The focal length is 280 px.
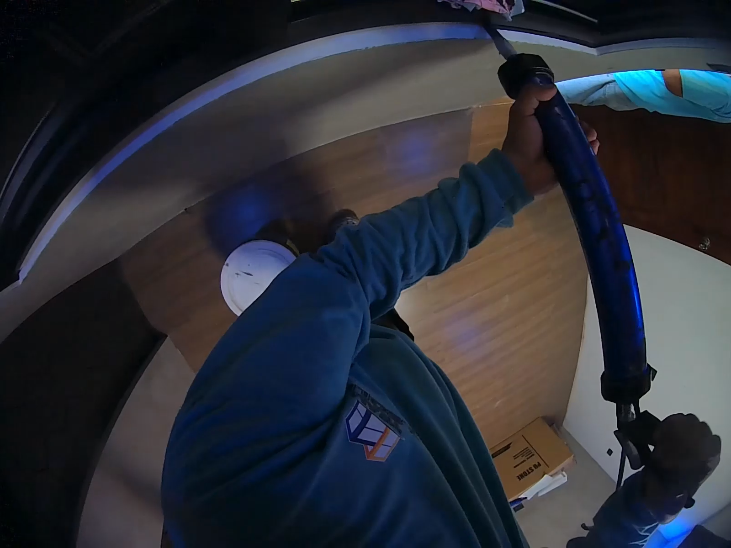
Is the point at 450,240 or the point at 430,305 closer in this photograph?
the point at 450,240

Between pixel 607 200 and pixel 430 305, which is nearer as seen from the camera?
pixel 607 200

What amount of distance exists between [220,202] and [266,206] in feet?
0.777

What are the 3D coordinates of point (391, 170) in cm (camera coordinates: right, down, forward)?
(11.2, -47.7, 122.2)

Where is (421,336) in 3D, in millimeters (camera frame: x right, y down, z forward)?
(332, 373, 1622)

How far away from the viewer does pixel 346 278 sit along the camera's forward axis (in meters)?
0.262

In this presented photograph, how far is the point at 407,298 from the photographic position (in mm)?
1485

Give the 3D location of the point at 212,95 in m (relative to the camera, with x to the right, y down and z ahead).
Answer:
(-0.172, -0.194, 0.226)

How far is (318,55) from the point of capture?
0.768 feet

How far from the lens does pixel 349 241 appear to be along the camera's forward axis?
0.910 feet

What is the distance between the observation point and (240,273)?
3.027 feet

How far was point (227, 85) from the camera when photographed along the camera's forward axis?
0.733ft

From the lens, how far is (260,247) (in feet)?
3.107

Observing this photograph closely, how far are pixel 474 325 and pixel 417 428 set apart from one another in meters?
1.555

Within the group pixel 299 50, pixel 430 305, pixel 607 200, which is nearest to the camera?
pixel 607 200

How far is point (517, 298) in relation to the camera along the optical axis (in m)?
1.653

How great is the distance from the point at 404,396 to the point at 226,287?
82.2 cm

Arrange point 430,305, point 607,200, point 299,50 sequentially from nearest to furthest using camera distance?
point 607,200
point 299,50
point 430,305

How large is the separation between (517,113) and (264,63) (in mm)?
268

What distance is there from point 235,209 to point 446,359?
1576mm

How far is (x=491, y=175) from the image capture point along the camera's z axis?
23.7 cm

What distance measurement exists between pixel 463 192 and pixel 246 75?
26.2cm
